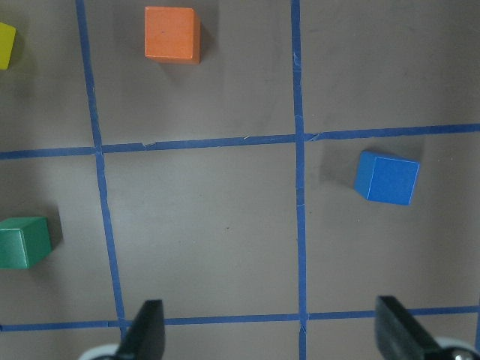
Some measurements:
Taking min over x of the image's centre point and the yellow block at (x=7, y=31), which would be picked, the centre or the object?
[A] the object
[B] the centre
[A] the object
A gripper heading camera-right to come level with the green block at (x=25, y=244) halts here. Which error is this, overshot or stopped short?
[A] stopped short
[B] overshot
[B] overshot
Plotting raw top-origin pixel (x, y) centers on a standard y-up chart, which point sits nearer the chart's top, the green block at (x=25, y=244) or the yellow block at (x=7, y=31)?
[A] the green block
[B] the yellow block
[A] the green block
